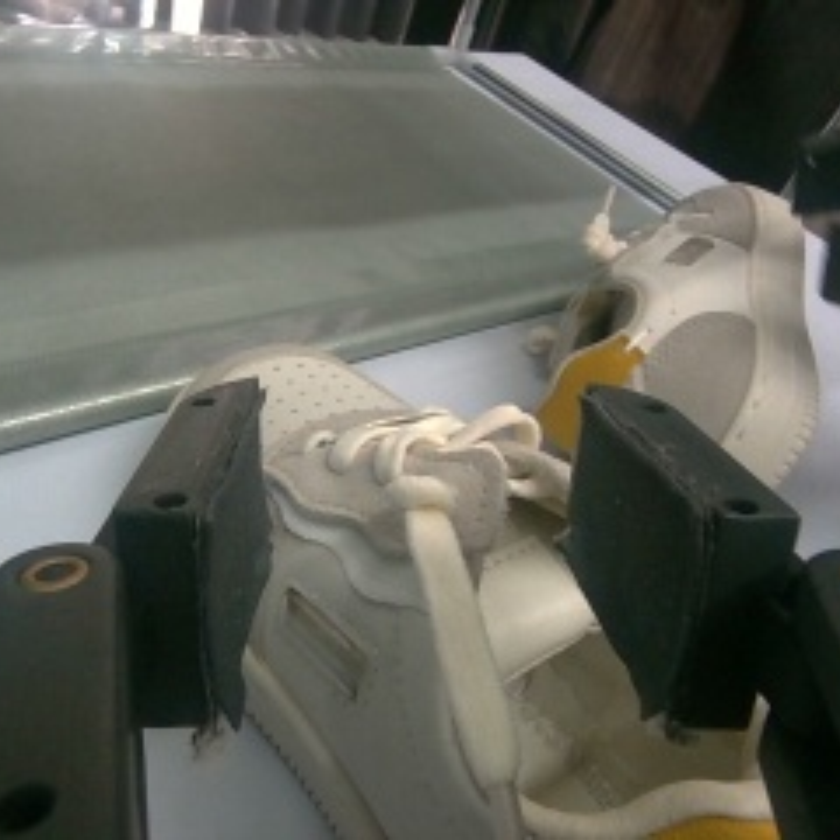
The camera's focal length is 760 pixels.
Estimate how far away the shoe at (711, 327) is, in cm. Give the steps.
True size: about 7.1 cm
Edges: (572, 305), (810, 344)
Size in the image = sqrt((810 - 572)^2 + (344 - 305)^2) = 241 px
Distance = focal length * true size / size in the image = 760 * 7.1 / 241 = 22.4 cm
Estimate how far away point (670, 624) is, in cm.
7.9
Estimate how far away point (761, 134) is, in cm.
126.2
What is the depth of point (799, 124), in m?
1.210
